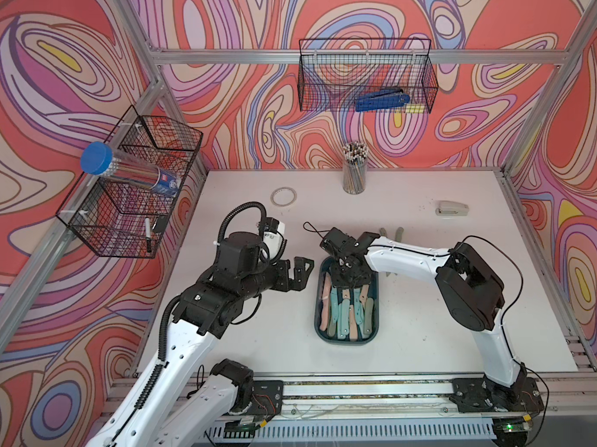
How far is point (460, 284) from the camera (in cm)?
51.9
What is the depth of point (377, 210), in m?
1.108
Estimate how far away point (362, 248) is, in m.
0.678
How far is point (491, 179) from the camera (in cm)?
122.0
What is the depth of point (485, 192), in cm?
116.5
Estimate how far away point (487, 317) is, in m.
0.523
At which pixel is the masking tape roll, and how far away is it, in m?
(295, 196), 1.147 m
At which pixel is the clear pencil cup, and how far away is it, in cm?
(355, 154), 102.3 cm
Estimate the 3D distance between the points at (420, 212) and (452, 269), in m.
0.557
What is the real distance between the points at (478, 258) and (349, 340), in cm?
43.4
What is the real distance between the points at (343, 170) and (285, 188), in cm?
22.9
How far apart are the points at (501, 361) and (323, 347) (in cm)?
42.4
